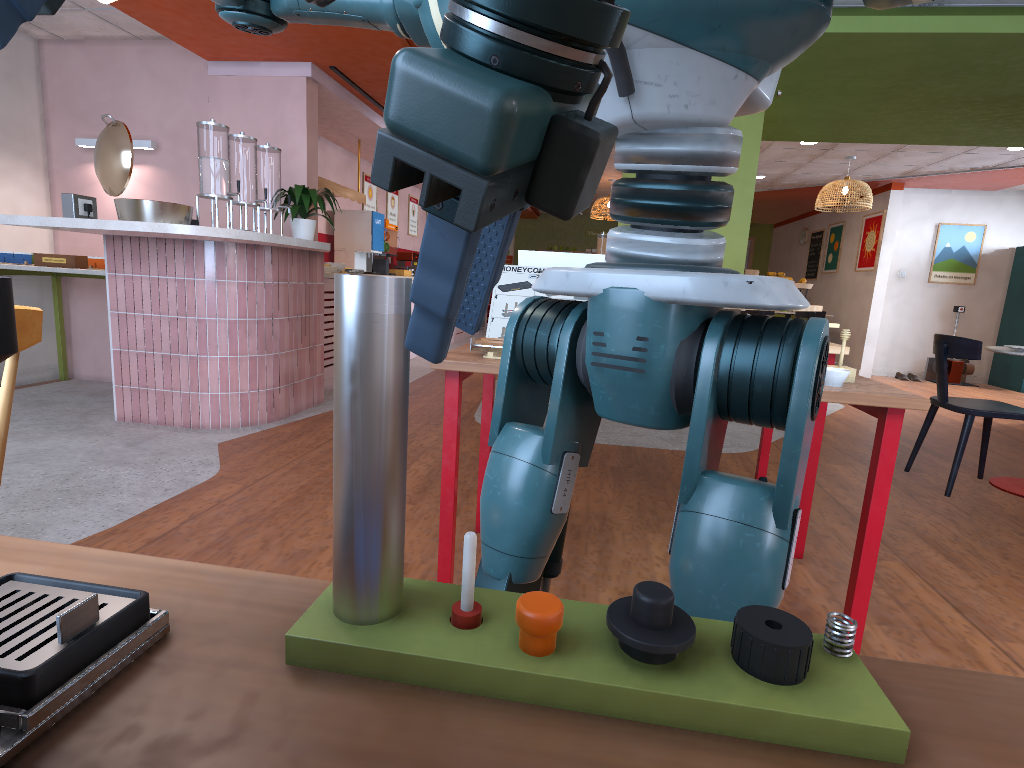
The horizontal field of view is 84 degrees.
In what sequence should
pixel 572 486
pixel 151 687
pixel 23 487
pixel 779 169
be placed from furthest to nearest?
1. pixel 779 169
2. pixel 23 487
3. pixel 572 486
4. pixel 151 687

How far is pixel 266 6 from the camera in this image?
72.2 cm

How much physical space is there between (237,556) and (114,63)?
12.934 ft

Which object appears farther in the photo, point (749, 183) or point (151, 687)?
point (749, 183)

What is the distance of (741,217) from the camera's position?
4026mm

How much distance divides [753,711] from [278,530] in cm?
208.3

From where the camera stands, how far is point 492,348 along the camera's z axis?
156.7 centimetres

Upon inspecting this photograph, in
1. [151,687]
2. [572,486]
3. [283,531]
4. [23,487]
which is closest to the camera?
[151,687]

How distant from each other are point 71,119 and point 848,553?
545.3cm

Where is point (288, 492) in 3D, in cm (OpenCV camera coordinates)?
(-96.1, 46.7, 245.8)

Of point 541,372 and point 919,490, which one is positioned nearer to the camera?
point 541,372

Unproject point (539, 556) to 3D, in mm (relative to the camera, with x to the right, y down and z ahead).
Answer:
(34, 214, 708)

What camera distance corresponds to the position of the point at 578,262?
210.5 cm

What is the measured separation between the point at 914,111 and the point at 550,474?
467.4 centimetres

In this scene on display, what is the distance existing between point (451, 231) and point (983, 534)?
3115 millimetres

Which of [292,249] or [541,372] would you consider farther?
[292,249]

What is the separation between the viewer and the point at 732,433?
3980 millimetres

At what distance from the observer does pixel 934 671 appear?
1.213 feet

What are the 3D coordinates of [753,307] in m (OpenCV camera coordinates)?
(0.227, -0.072, 0.537)

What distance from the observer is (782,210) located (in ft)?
31.963

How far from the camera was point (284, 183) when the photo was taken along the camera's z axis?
3931 millimetres

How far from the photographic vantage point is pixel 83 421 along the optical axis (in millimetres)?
3317

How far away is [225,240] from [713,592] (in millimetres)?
3152
